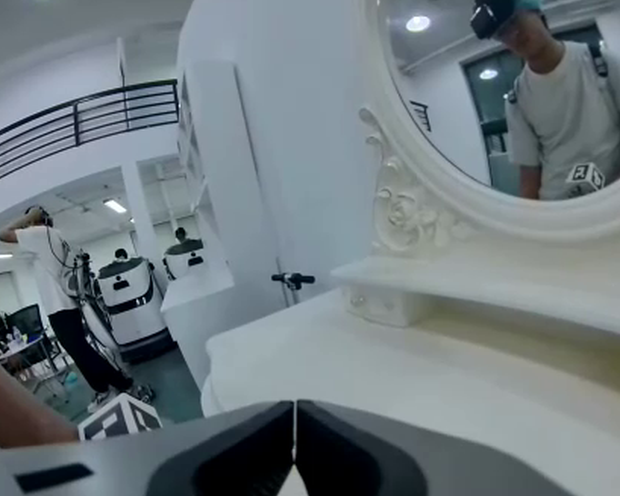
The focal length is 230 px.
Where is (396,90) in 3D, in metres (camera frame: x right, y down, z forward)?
(0.166, -0.308, 0.398)

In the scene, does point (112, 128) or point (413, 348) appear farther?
point (112, 128)

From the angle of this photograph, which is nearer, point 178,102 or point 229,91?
point 229,91

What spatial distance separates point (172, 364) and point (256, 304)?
1486 millimetres

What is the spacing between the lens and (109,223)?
3.248 meters

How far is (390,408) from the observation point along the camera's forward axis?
206 millimetres

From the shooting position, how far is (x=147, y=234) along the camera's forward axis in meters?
2.681

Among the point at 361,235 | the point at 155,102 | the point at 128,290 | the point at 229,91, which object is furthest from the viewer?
the point at 155,102

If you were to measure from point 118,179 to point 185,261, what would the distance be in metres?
2.143

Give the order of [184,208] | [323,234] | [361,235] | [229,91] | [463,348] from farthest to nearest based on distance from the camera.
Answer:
[184,208]
[229,91]
[323,234]
[361,235]
[463,348]

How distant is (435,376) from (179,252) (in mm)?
2613

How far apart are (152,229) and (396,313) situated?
10.784 feet

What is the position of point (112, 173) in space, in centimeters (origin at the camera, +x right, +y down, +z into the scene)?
(-273.5, -115.8, 258.8)

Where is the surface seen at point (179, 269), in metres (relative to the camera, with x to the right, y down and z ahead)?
(-1.415, 0.199, 2.259)

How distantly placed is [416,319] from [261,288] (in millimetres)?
858

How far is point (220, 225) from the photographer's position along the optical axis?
3.321 feet

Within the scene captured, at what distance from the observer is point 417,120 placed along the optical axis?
391 millimetres

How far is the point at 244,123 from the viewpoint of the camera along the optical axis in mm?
1064

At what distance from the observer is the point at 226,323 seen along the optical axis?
3.332 feet

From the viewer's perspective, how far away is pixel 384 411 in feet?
0.668

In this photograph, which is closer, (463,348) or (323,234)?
(463,348)

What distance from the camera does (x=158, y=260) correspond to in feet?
8.901

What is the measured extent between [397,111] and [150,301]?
2.636 m
